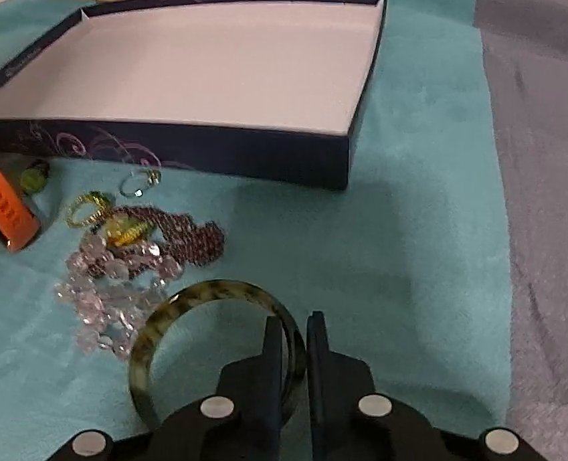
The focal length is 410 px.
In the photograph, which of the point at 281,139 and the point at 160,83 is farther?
the point at 160,83

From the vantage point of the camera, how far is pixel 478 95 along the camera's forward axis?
21.9 cm

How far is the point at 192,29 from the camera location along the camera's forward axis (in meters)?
0.314

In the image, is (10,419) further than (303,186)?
No

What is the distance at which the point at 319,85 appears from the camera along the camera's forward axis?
0.239 metres

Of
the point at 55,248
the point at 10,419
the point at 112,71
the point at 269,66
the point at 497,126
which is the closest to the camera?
the point at 10,419

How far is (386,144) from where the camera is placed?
20.0 cm

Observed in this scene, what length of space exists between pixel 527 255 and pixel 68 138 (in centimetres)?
23.9

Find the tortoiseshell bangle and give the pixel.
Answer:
[182, 307]

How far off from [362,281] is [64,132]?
0.177 metres

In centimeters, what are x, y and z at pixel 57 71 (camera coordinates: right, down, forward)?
(-20.2, -14.0, 30.6)

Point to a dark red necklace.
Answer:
(182, 233)

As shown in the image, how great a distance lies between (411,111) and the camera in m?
0.217

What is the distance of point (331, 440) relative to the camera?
6.8cm

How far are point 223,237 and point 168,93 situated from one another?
0.430ft

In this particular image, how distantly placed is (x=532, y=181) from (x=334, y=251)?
4.24 inches

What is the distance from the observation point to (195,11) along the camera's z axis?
31.6 cm

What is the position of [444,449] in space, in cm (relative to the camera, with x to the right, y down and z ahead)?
(2.8, 3.8, 6.0)

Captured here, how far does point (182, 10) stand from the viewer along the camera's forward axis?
1.041 feet
